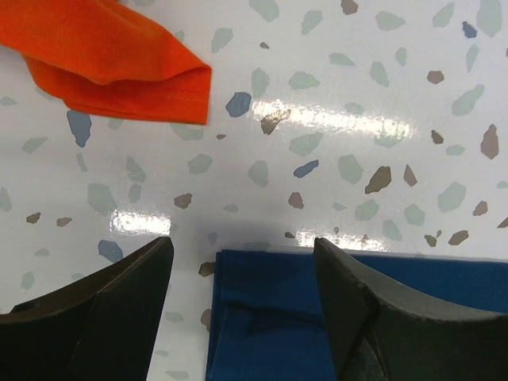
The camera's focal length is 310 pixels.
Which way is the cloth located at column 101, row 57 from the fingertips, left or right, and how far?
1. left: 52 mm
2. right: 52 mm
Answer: 1
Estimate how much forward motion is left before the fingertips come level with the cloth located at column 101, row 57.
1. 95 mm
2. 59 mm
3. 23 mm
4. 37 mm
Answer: 4
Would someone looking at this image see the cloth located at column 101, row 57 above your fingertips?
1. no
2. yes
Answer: 2
